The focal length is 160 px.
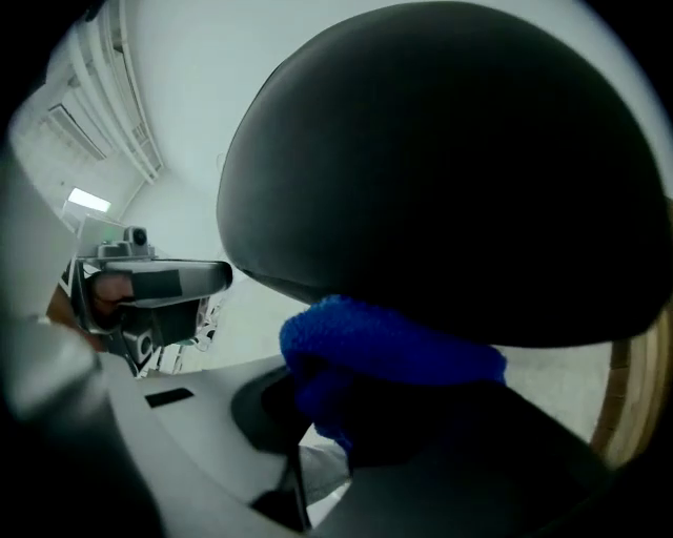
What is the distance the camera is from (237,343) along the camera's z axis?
48.64 inches

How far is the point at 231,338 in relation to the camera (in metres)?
1.331

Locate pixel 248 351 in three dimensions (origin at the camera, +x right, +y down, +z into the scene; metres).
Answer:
(-0.696, 0.656, 1.075)

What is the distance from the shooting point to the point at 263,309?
124.9cm

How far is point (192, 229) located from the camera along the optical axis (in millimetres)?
2763

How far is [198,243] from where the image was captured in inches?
114.61

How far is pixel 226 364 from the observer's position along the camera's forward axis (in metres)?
1.166

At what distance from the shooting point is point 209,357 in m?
1.407

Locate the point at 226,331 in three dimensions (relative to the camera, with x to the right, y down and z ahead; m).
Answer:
(-1.220, 0.699, 1.481)

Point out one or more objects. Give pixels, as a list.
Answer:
- backpack [451, 178]
- blue cloth [389, 353]

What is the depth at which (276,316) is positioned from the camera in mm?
1089
